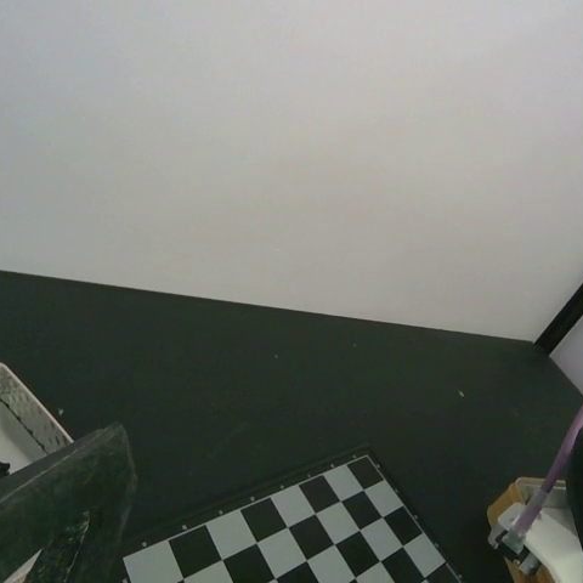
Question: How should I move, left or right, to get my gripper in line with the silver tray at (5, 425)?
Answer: Left

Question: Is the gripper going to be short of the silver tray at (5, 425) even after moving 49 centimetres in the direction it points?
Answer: No

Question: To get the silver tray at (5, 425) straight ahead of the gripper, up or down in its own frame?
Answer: Down

